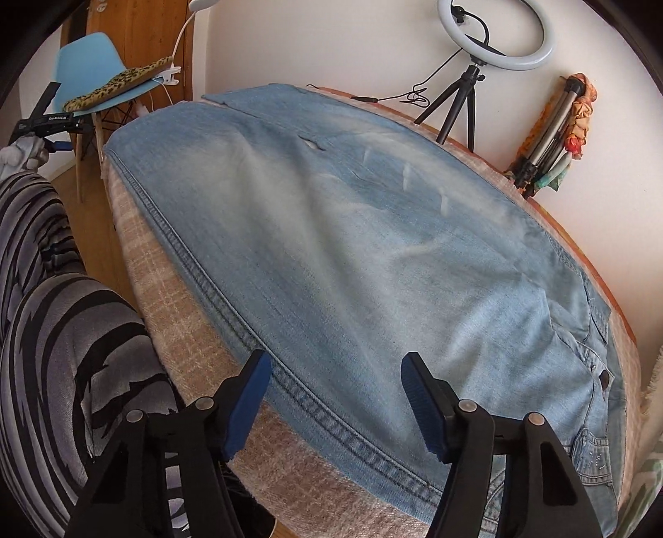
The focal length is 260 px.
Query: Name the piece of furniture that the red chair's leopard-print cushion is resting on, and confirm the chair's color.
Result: A chair, but it's light blue, not red.
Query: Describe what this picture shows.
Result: A pair of light-blue jeans is spread out on a beige checked cloth in front of two black gripper jaws, with a ring light on a tripod, a light-blue chair and a person in striped pants nearby.
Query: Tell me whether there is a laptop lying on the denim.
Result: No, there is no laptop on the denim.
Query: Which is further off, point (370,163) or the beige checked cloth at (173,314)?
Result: point (370,163)
